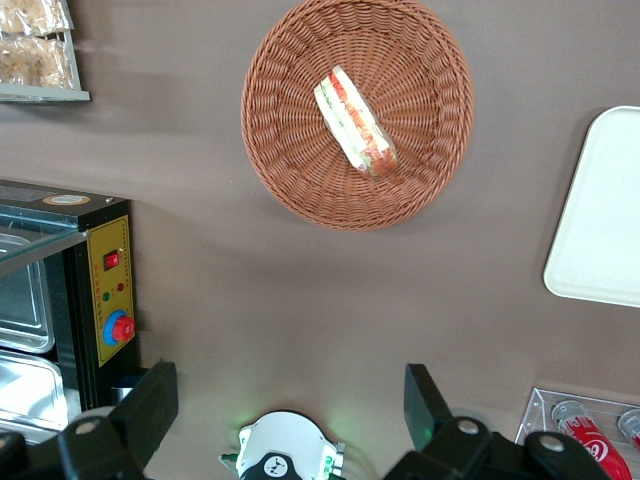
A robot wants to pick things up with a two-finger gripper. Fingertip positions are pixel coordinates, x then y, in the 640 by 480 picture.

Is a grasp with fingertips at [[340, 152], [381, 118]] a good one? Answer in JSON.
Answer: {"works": true}

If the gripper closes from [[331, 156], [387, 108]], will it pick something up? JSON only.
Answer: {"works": true}

